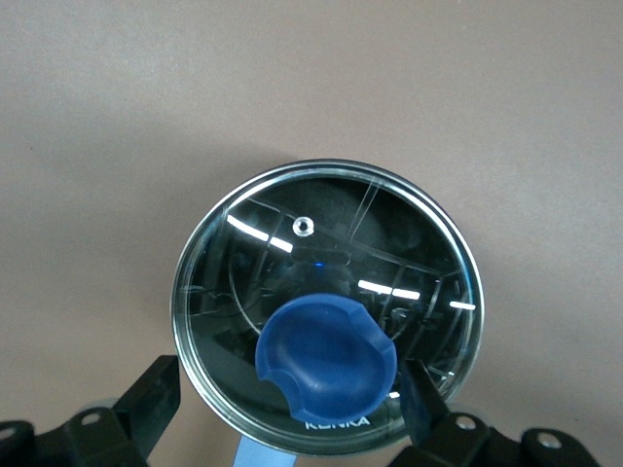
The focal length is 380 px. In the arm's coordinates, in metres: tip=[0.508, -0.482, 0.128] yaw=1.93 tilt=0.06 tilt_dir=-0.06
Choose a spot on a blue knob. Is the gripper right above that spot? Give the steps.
Blue knob: pixel (325, 356)
Spot straight below the gripper: (290, 380)
Offset right in the picture ≈ 0.015 m
Offset up in the picture ≈ 0.016 m
Picture right, in the arm's axes = (cos(yaw), sin(yaw)) = (cos(1.93), sin(1.93)) = (-0.352, 0.936)
Picture up, in the arm's axes = (-sin(yaw), cos(yaw)) = (-0.936, -0.352)
Move = offset right · picture right + offset up · picture up = 0.015 · (-0.352, 0.936) + 0.016 · (-0.936, -0.352) = (-0.020, 0.008) m
Goal = tip + move = (0.508, -0.482) + (-0.020, 0.008) = (0.488, -0.474) m
Length of the move = √((-0.020)² + 0.008²) = 0.022 m
Lined up (within 0.02 m)? 0.022 ≥ 0.02, so no
